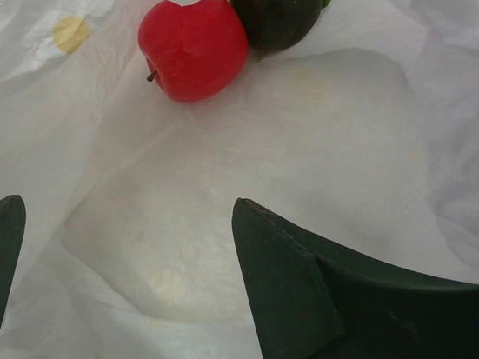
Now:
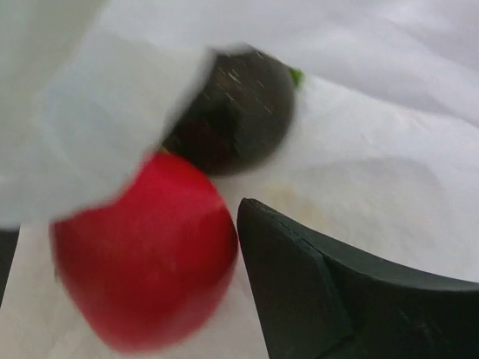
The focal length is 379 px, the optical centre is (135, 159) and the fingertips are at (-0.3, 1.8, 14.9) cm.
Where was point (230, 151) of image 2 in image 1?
[271, 35]
